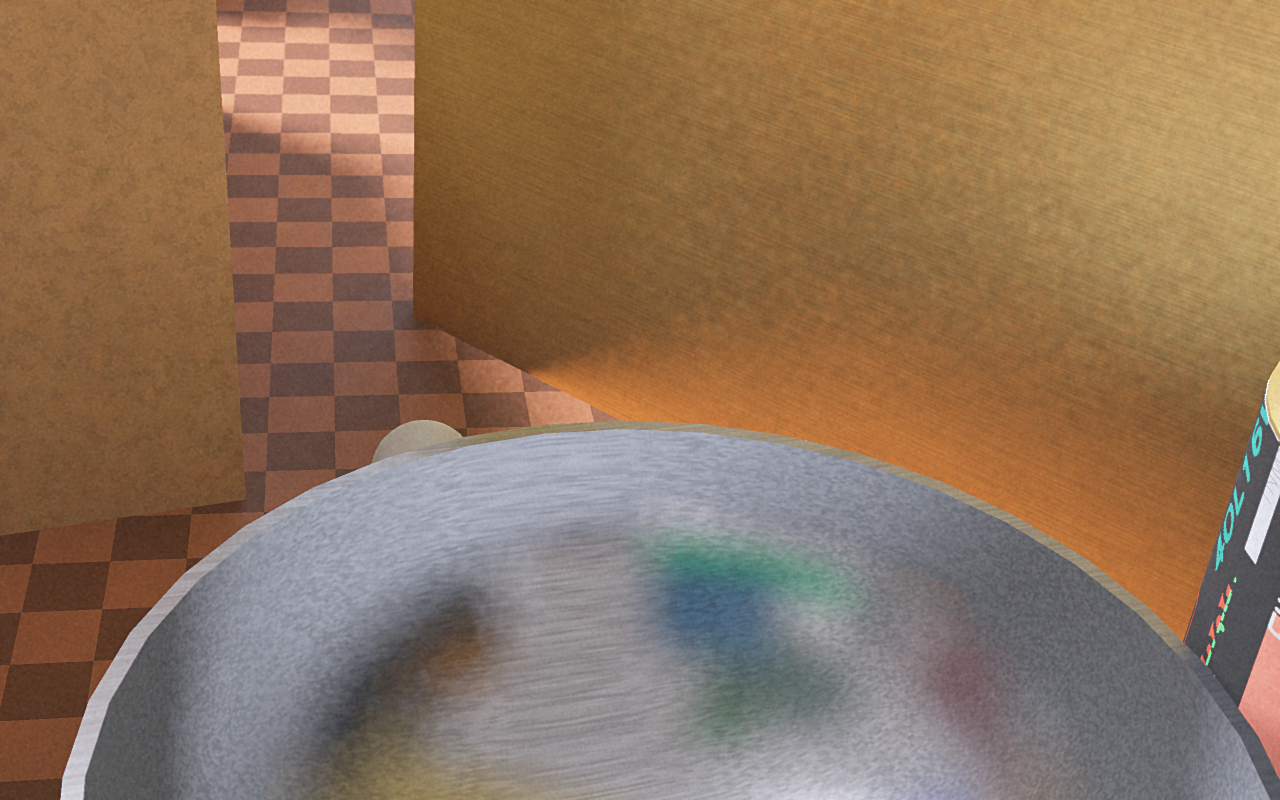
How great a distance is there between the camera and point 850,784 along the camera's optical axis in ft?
1.04

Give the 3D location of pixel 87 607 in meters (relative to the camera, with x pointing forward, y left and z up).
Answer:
(0.361, 0.118, -0.044)

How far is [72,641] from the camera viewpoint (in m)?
0.35

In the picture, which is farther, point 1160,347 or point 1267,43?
point 1160,347

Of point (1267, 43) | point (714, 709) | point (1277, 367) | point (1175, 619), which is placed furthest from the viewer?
point (1175, 619)

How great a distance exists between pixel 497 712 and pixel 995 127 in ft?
0.49

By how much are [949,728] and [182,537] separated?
17.9cm

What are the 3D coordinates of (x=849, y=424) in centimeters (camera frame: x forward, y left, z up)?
(39.1, -4.8, -0.6)

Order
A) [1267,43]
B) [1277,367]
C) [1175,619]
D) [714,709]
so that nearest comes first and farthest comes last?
[1277,367]
[1267,43]
[714,709]
[1175,619]

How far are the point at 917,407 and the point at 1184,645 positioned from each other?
108mm

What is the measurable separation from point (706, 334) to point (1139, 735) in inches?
6.22

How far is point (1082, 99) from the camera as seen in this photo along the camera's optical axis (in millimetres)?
323

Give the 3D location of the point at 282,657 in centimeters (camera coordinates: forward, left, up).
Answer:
(29.5, 6.2, -4.5)

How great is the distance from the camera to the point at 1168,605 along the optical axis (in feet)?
1.17

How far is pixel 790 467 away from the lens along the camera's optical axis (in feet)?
1.06

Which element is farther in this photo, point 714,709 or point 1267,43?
point 714,709

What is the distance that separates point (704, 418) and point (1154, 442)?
0.12 meters

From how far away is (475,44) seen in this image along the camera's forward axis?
418 mm

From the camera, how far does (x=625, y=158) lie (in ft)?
1.32

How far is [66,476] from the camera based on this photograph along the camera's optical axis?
0.38m

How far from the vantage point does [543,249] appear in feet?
1.42

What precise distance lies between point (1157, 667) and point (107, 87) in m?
0.23
